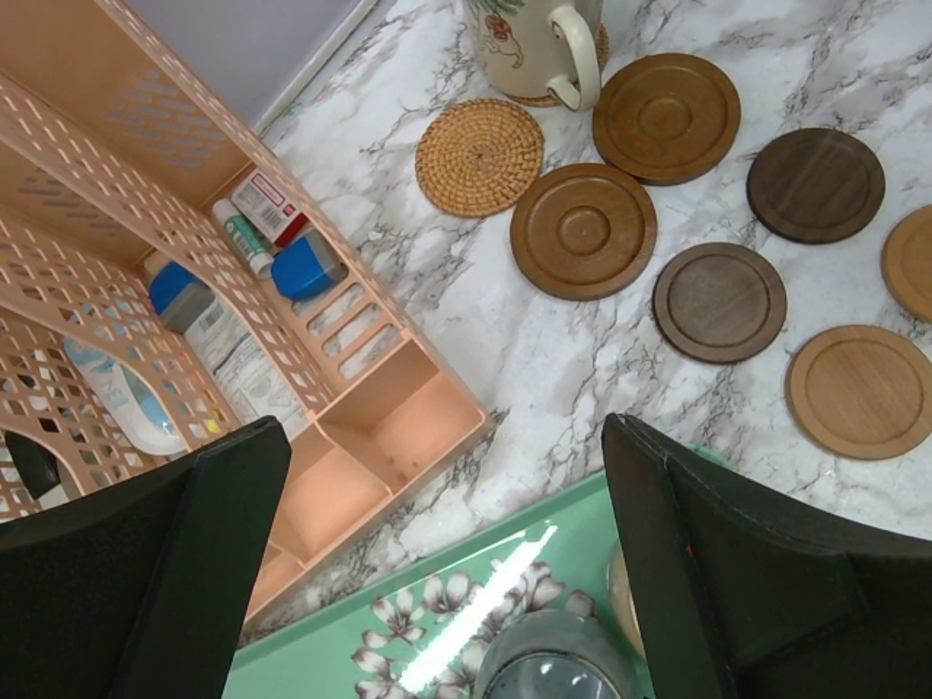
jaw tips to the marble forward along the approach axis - 18.6 cm
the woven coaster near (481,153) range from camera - 46.9 cm
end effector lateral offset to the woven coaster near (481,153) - Right: 1.8 cm
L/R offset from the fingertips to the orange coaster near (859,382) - Right: 26.5 cm
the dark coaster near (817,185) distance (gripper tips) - 38.8 cm
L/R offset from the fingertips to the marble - Right: 6.8 cm
